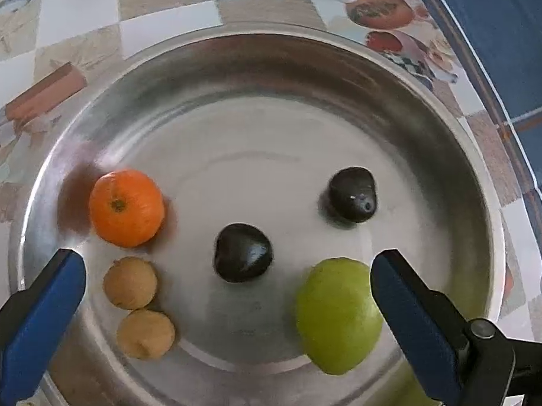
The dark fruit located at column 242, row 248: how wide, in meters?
About 0.025 meters
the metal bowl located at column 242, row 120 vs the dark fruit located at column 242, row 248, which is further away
The metal bowl
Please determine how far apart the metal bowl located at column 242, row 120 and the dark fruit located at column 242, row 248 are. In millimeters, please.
About 73 millimeters
